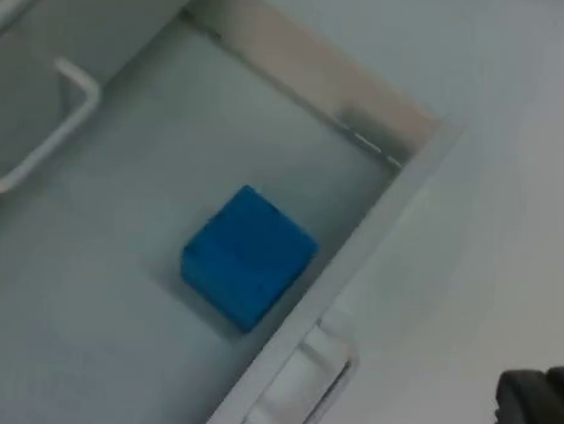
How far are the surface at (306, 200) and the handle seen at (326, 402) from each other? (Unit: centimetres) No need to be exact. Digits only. 12
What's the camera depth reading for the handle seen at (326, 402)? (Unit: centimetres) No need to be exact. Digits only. 39
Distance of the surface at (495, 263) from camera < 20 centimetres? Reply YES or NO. NO
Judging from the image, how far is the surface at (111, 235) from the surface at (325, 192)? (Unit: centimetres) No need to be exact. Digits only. 13
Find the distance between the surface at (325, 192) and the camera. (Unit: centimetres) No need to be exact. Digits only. 45
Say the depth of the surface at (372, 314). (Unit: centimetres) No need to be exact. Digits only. 42
